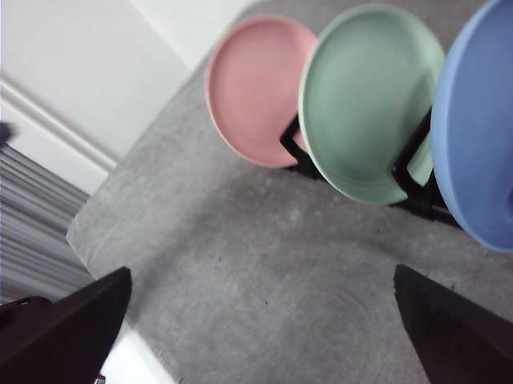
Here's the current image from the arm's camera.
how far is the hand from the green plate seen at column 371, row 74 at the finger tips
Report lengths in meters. Approx. 0.314m
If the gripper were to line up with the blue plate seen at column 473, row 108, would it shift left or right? Right
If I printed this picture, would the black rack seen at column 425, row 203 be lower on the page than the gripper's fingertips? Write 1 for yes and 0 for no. 0
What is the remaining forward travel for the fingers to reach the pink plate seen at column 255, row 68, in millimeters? Approx. 423mm
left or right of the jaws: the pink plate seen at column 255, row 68 Left
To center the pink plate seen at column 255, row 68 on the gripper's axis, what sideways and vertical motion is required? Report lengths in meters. Left 0.011m, then up 0.049m
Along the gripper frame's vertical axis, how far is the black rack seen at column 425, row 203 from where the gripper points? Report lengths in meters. Down 0.075m
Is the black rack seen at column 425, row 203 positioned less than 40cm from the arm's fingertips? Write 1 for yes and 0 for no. 1
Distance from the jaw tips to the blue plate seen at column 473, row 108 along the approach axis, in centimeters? Approx. 17.4cm
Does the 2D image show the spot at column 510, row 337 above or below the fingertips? Below
